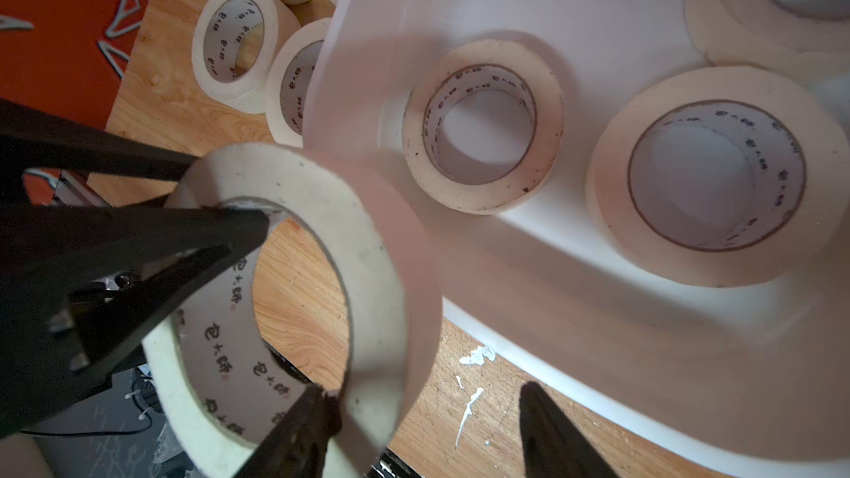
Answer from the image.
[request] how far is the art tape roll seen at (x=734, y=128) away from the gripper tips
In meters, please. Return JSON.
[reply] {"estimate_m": 0.238}
